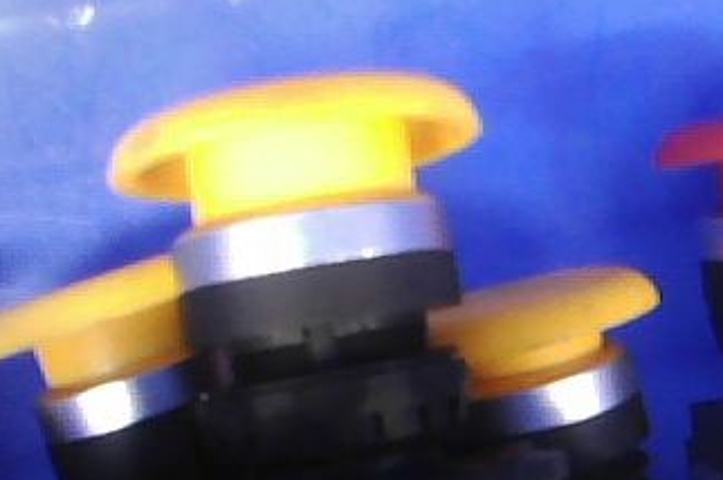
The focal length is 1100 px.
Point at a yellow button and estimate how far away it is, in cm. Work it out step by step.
Position in the image: (342, 137)
Edges: (111, 173), (477, 115)
Size in the image = √((477 - 111)² + (173 - 115)²) = 371 px
Real size ≈ 3.7 cm
Distance = focal length · real size / size in the image = 1100 · 3.7 / 371 = 11.0 cm
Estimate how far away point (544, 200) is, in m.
0.157
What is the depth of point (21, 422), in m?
0.155
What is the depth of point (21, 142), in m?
0.155
